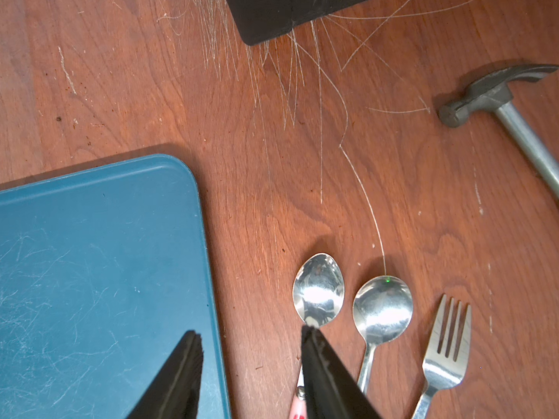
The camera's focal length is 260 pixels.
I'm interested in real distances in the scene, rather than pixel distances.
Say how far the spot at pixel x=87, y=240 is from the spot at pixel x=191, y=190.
Approximately 106 mm.
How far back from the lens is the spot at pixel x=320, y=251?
Approximately 203 mm.
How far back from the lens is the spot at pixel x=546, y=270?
Approximately 191 mm.
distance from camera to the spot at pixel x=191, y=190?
Approximately 211 mm.
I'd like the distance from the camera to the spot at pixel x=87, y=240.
Approximately 216 mm.
